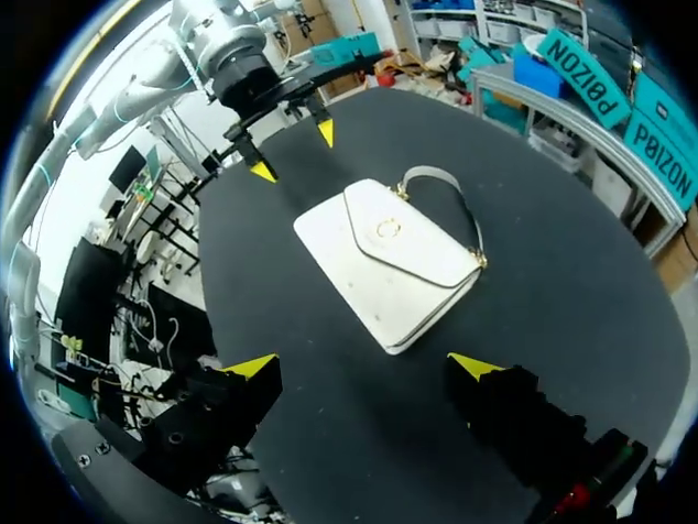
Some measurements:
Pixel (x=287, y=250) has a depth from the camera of 36.2 centimeters.
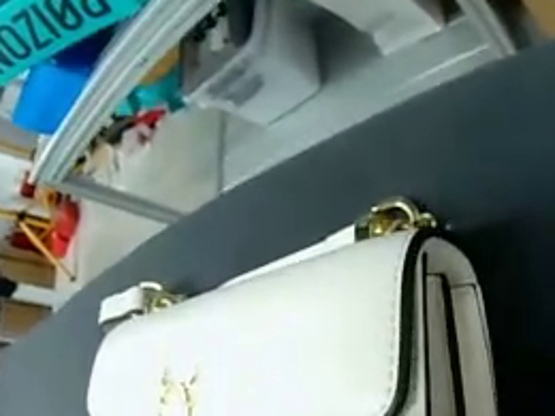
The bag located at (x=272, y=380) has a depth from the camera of 12.3 centimeters.
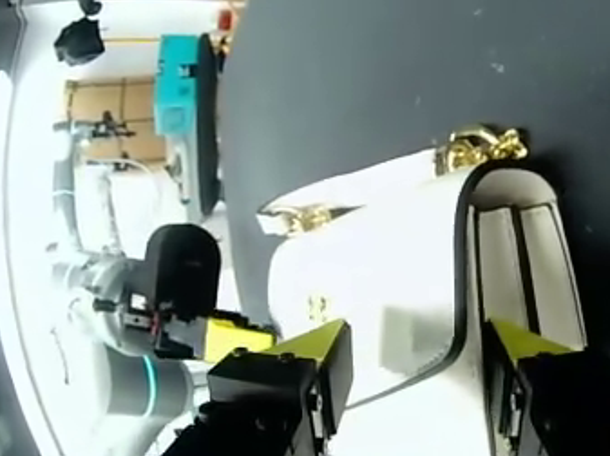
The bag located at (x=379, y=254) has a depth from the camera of 12.2 centimeters.
